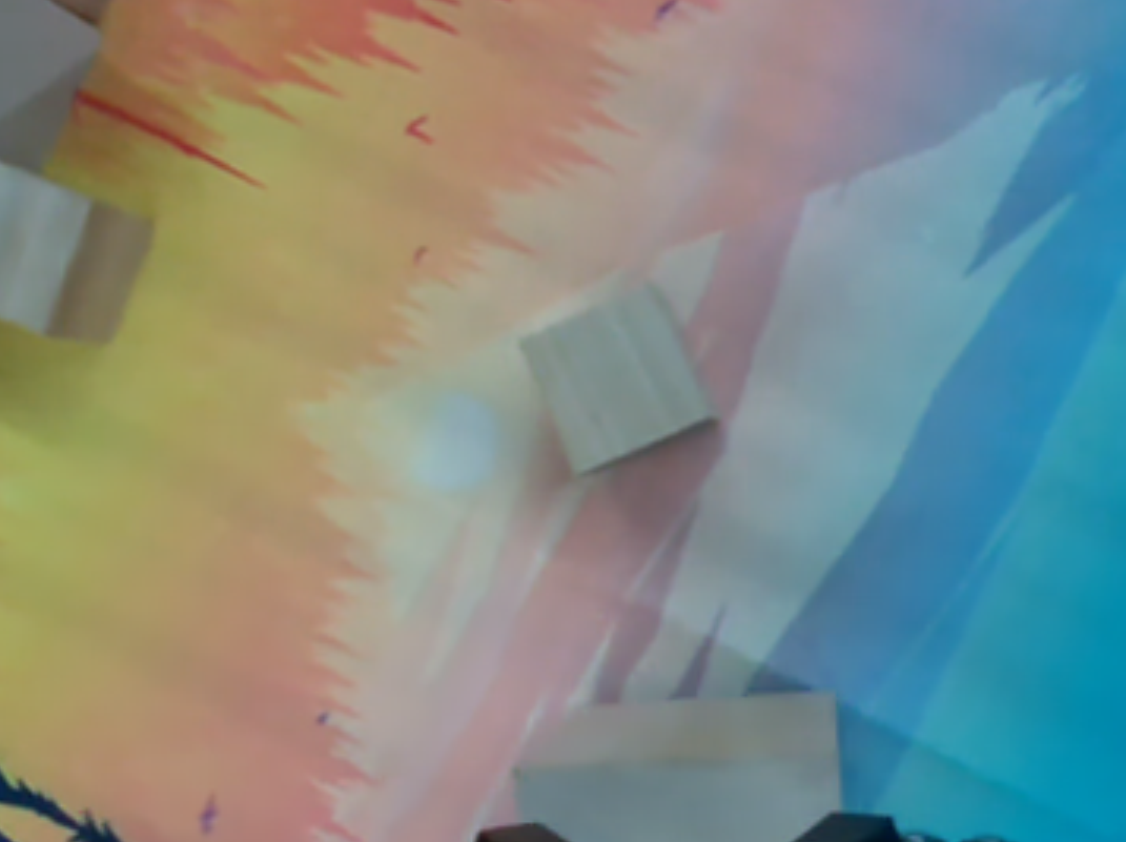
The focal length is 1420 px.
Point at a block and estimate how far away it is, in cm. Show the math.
Position in the image: (610, 361)
Edges: (588, 309), (645, 446)
Span in pixels = √((645 − 588)² + (446 − 309)²) = 148 px
True span ≈ 3.0 cm
Depth = focal length × true span ÷ span in pixels = 1420 × 3.0 ÷ 148 = 28.8 cm
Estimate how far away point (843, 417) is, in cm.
31.3
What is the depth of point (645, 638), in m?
0.318
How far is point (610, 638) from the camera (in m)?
0.319
